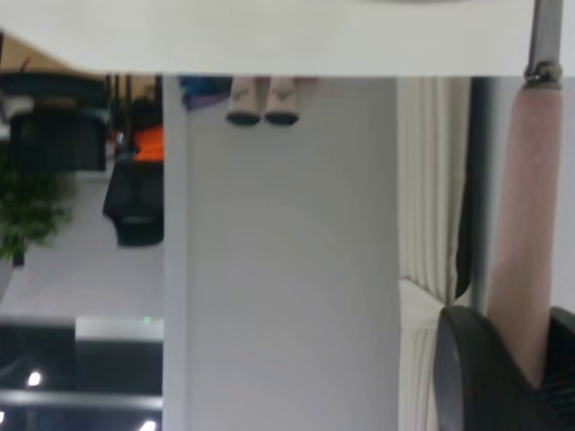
Query: What's the distance to point (65, 220) from the camera position? (Unit: meters)
Result: About 3.58 meters
Query: How far back from the lens is point (184, 15)? (Unit: meters)
Result: About 0.44 meters
Query: How far is point (184, 15) located from point (7, 103)? (Unit: meters)
Result: About 2.94 meters
